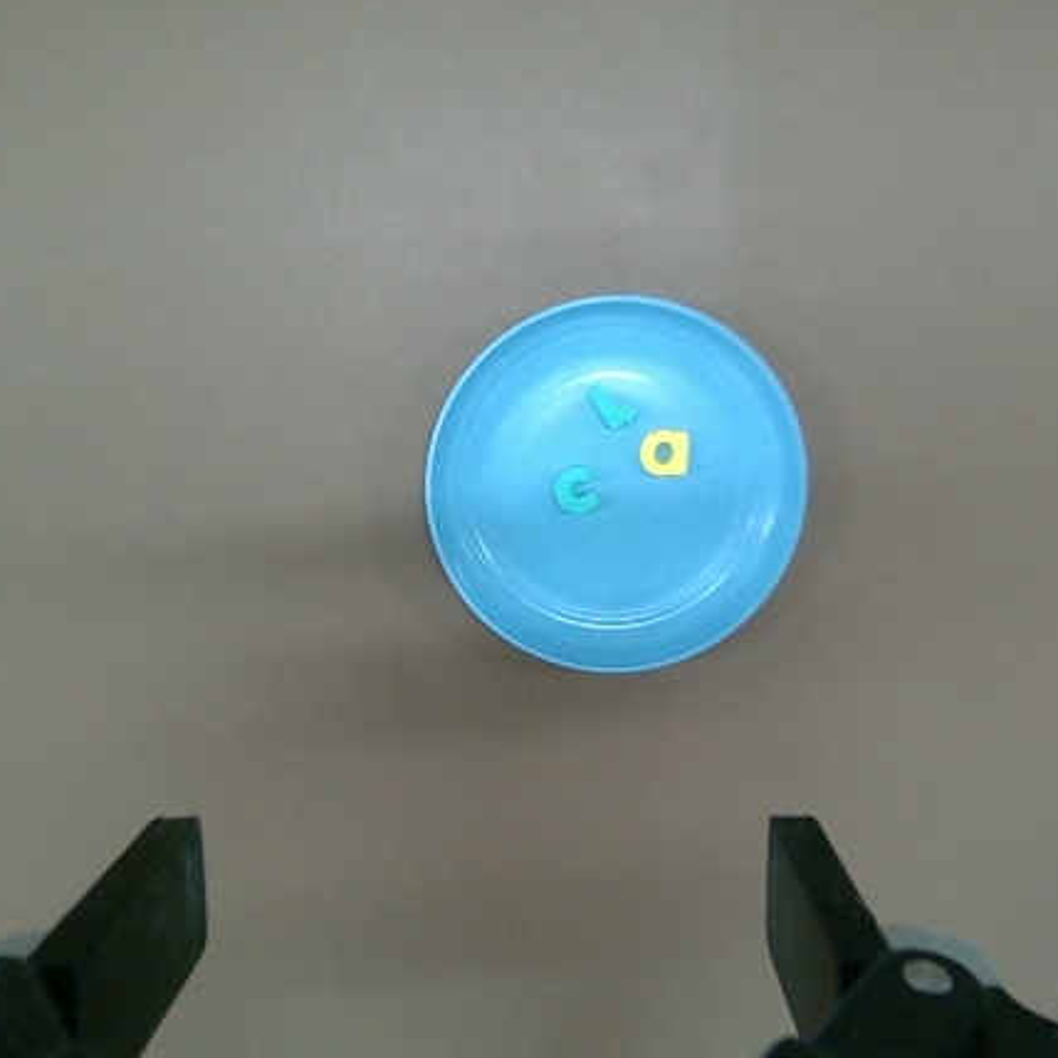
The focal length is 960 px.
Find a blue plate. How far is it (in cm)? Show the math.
Position in the image: (621, 478)
Opposite edges: (426, 484), (807, 484)
Apparent size = 807 - 426 = 381 px
Actual size ≈ 19.9 cm
Distance = focal length × actual size / apparent size = 960 × 19.9 / 381 = 50.1 cm
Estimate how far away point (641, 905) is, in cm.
55.7
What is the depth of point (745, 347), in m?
0.488
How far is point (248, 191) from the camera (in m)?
0.492
